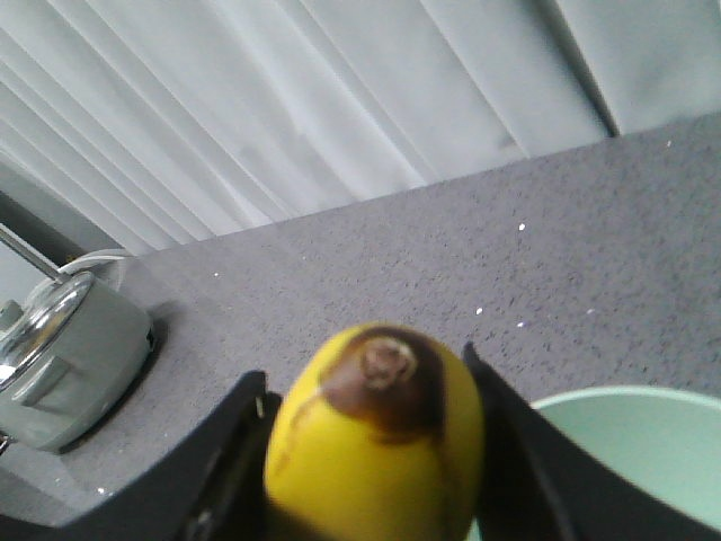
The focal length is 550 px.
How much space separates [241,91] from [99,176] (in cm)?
56.9

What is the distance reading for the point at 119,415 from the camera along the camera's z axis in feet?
2.517

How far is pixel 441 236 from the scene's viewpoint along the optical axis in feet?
1.928

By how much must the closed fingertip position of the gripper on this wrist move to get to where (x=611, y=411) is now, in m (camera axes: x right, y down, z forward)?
(0.106, 0.034, 0.123)

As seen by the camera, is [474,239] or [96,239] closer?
[474,239]

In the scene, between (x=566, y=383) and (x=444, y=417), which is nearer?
(x=444, y=417)

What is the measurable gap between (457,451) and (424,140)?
569 mm

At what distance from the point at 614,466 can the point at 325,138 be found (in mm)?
532

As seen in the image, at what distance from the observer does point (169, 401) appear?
2.317 feet

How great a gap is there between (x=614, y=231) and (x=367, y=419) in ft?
1.384

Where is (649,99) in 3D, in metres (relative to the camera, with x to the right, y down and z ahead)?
(0.249, -0.134, 0.476)

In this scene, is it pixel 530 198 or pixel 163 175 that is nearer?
pixel 530 198

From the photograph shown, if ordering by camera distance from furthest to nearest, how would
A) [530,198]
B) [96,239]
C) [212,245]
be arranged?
[96,239]
[212,245]
[530,198]

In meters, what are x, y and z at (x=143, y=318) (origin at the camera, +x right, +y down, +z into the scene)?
(-0.333, 0.095, 0.870)

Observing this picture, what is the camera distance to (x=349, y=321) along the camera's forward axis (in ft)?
1.910

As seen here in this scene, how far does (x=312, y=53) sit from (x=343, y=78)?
41 millimetres

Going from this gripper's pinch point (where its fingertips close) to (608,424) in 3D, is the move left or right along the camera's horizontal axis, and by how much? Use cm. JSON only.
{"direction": "right", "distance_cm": 10.6}

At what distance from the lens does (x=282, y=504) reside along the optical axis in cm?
7.8

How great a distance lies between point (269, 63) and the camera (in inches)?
25.12

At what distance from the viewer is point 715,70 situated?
0.438 metres

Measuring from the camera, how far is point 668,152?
0.463 metres

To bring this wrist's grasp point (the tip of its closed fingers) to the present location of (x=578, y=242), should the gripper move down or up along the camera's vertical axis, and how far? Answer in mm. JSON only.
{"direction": "up", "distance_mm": 44}

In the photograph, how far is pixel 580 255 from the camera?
1.460 ft

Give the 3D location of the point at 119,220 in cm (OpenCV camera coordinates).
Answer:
(-53.4, -8.3, 125.6)

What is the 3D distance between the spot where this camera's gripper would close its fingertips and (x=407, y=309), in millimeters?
422

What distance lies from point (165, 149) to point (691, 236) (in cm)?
76.6

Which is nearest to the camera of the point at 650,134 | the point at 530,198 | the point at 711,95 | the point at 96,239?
the point at 711,95
